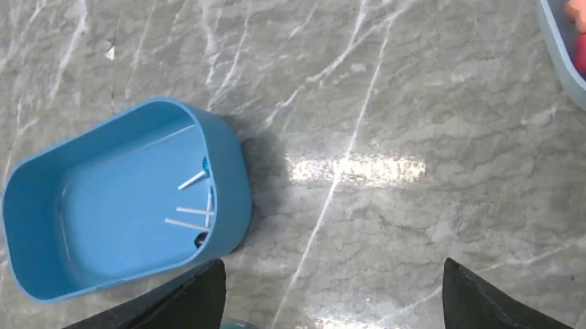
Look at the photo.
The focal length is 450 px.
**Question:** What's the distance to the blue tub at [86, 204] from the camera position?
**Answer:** 340 millimetres

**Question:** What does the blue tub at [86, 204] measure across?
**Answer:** 110 millimetres

